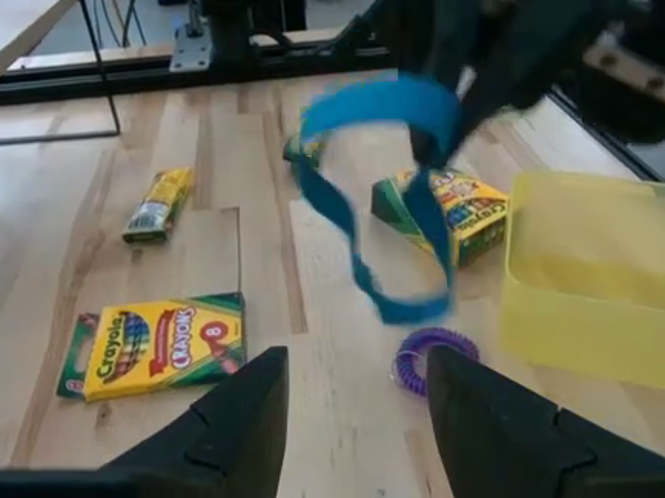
Straight-line range from the fingertips to the smooth translucent yellow plastic bin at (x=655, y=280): 34.0 cm.
